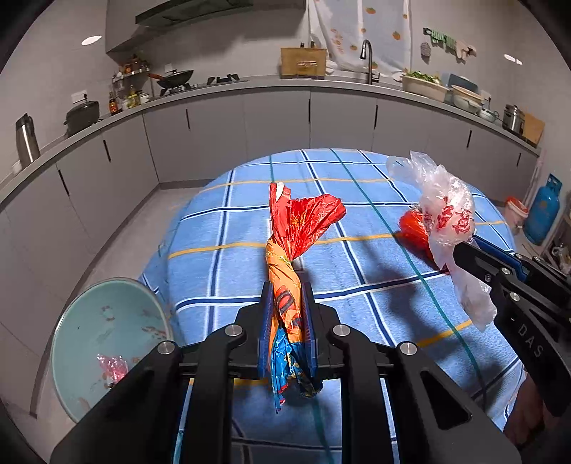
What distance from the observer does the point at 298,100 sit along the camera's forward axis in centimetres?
116.7

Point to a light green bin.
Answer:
(107, 339)

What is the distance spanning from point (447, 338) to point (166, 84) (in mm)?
1961

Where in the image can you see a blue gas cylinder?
(542, 211)

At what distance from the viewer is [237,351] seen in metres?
0.070

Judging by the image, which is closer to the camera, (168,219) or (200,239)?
(200,239)

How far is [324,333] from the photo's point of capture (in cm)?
7.9

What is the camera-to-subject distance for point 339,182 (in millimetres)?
390

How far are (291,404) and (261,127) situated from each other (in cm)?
143.8

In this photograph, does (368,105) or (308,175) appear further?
(368,105)

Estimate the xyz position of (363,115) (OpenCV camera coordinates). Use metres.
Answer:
(0.491, -0.754, 1.182)

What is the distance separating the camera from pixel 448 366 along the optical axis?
130 mm

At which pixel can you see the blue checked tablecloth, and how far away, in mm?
[221, 236], 272 mm

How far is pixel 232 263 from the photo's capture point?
0.235 meters

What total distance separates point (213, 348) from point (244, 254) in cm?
18.2

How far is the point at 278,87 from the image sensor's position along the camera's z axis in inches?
43.96

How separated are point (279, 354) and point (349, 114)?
55.98 inches

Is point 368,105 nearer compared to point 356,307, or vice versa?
point 356,307

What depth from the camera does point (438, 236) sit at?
13.5 cm

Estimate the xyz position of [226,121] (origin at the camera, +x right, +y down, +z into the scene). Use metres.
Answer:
(-0.391, -0.745, 1.279)
